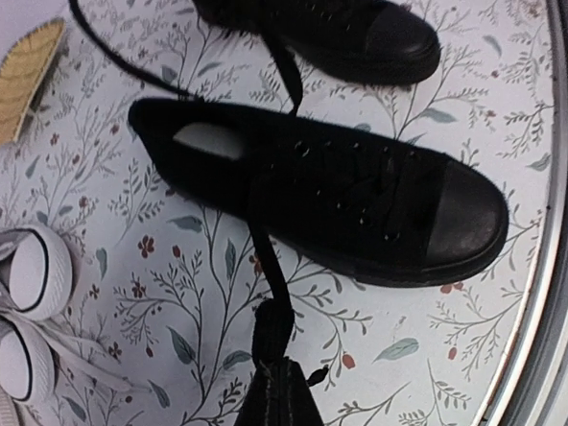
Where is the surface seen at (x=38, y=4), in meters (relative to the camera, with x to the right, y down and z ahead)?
(-0.416, -0.354, 0.367)

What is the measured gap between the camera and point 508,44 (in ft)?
0.74

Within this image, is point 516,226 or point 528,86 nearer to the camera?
point 516,226

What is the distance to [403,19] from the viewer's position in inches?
8.15

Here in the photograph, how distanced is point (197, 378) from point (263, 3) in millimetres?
295

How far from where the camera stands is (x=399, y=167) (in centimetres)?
17.5

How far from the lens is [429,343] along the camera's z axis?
7.38 inches

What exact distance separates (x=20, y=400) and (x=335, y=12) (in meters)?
0.43

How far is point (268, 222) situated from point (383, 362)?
0.12m

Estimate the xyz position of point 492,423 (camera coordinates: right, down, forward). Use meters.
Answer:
(0.145, 0.146, 0.163)

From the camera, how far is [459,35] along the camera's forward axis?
239 mm

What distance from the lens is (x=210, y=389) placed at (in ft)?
0.68

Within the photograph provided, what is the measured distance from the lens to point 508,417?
0.16m

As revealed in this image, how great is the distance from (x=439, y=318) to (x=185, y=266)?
0.18m

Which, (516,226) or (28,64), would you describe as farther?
(28,64)

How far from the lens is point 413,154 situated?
0.579 ft

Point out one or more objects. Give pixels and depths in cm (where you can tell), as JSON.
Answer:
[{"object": "black lace", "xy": [265, 257]}, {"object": "woven straw fan", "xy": [17, 84], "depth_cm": 35.4}]

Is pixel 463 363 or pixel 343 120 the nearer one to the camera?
pixel 463 363
